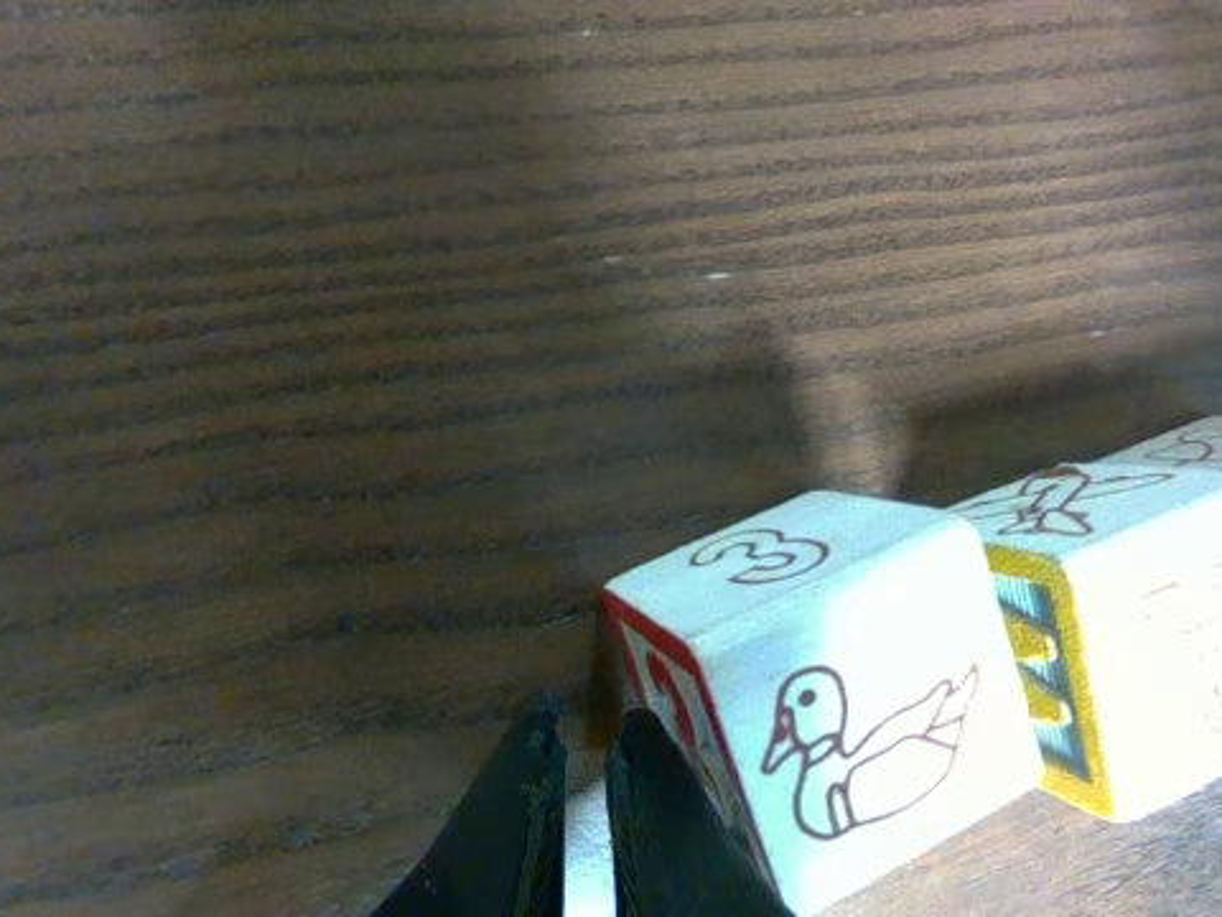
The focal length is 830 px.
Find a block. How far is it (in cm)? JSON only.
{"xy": [1149, 564], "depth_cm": 8.4}
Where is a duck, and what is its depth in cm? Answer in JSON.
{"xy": [866, 778], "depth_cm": 7.8}
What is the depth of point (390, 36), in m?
0.089
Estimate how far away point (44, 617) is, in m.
0.083
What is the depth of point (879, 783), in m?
0.078
